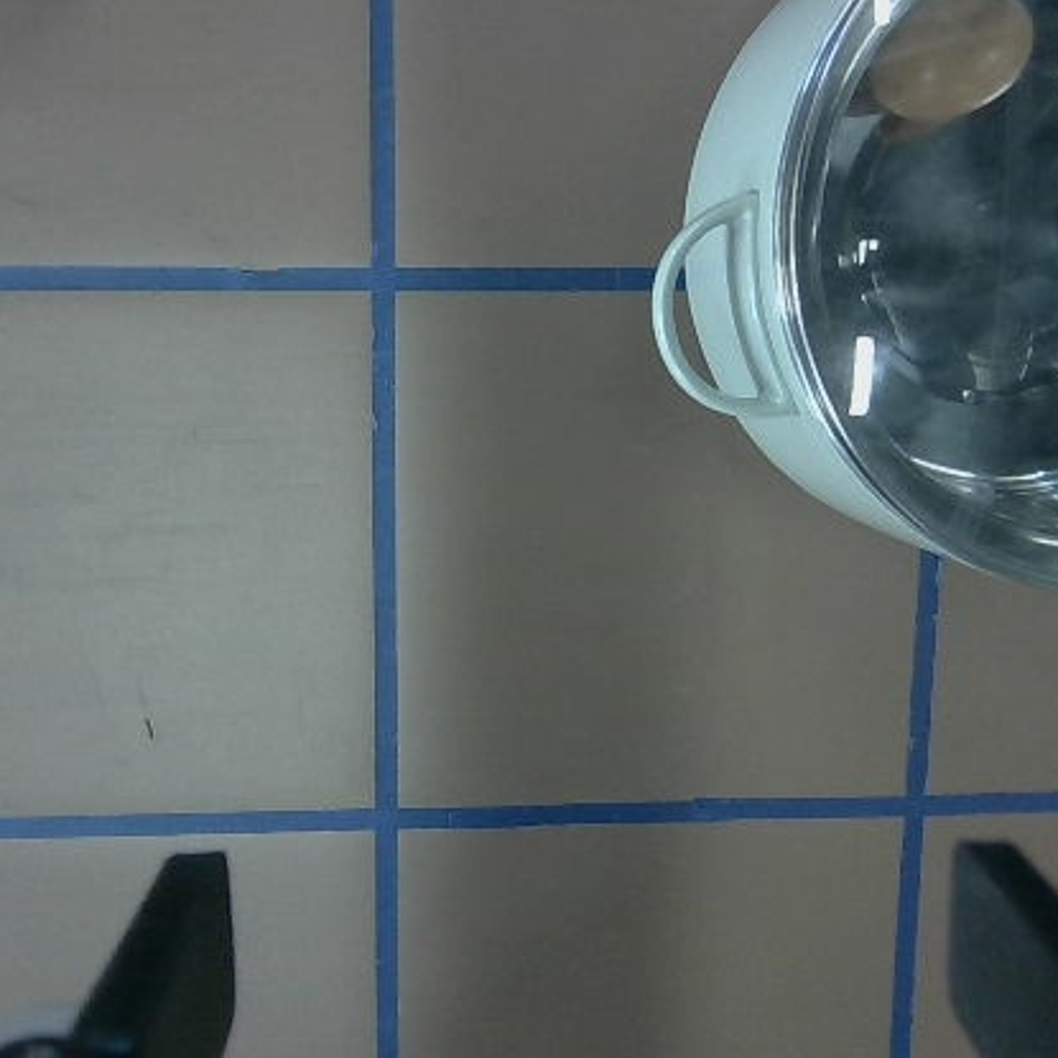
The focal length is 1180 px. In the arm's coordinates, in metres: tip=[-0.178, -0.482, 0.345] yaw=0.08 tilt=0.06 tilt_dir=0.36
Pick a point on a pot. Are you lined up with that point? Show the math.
Pot: at (982, 253)
Going straight down, the gripper lands at: (479, 505)
Error right in the image ≈ 0.196 m
Error up in the image ≈ 0.101 m
Image right, in the arm's axes = (cos(yaw), sin(yaw)) = (cos(0.08), sin(0.08)) = (0.997, 0.080)
Image up, in the arm's axes = (-sin(yaw), cos(yaw)) = (-0.080, 0.997)
Move = error right × image right + error up × image up = 0.196 × (0.997, 0.080) + 0.101 × (-0.080, 0.997) = (0.187, 0.116) m
Goal = tip + move = (-0.178, -0.482) + (0.187, 0.116) = (0.009, -0.366) m
Length of the move = √(0.187² + 0.116²) = 0.220 m
Lined up (within 0.02 m)? 0.220 ≥ 0.02, so no
